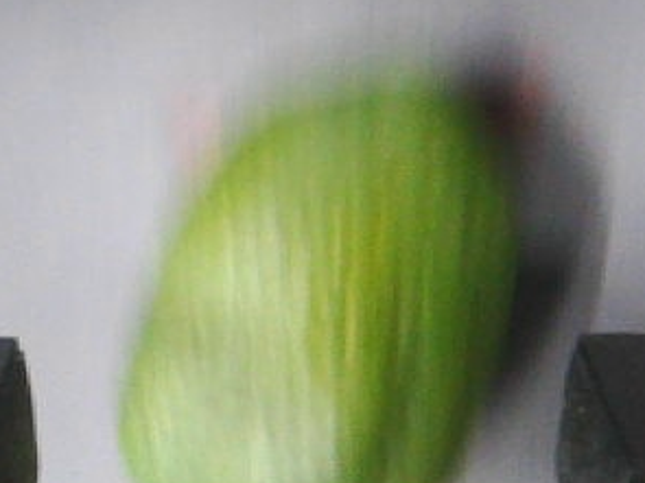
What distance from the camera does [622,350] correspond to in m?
0.110

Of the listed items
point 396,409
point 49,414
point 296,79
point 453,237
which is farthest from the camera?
point 49,414

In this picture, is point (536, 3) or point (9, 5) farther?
point (9, 5)

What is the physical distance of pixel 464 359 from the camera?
15.0 cm

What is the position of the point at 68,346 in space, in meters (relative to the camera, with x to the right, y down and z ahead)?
(-0.049, 0.020, 0.211)

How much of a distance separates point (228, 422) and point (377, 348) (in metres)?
0.029

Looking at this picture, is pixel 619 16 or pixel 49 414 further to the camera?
pixel 49 414

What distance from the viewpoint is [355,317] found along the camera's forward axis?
156 mm

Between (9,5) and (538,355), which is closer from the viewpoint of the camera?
(538,355)

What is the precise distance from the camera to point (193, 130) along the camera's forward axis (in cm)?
19.5

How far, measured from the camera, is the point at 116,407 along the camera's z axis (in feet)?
0.657

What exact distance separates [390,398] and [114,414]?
0.242 ft

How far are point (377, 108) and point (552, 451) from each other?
0.068 metres

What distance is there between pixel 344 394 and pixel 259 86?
0.066m

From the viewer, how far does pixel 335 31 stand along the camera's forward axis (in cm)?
18.2

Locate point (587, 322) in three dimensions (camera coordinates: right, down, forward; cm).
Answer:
(4.2, 1.3, 17.4)

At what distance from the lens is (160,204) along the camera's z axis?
0.200 m

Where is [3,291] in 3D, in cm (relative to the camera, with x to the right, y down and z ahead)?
(-6.4, 1.0, 21.5)

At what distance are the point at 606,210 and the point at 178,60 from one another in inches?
3.15

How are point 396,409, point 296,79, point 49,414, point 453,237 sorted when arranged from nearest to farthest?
point 396,409
point 453,237
point 296,79
point 49,414

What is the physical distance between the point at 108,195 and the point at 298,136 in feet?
0.186

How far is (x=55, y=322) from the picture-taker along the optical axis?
0.692 feet

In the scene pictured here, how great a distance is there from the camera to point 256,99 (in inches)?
7.45
